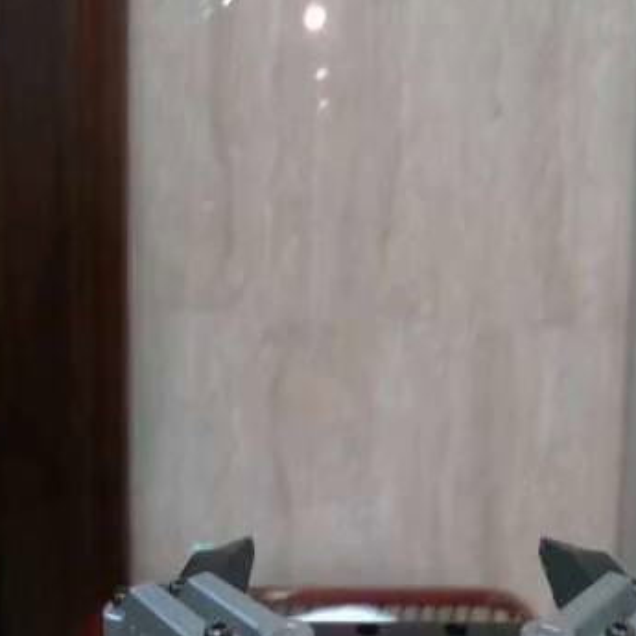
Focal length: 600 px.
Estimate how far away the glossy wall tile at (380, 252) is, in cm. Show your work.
True size ≈ 49.5 cm
Edge pixels: (131, 252), (629, 252)
Size in the image = 629 − 131 = 498 px
Distance from the camera = focal length × true size ÷ size in the image = 600 × 49.5 ÷ 498 = 59.6 cm
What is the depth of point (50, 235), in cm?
67.4
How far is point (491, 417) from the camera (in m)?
0.604
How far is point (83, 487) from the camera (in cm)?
57.1
